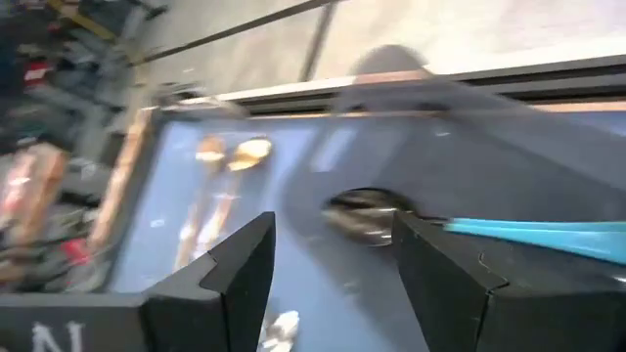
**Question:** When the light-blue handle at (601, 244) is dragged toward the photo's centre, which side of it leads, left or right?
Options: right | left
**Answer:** left

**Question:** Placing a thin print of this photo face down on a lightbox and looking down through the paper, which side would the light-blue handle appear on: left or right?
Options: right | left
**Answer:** left

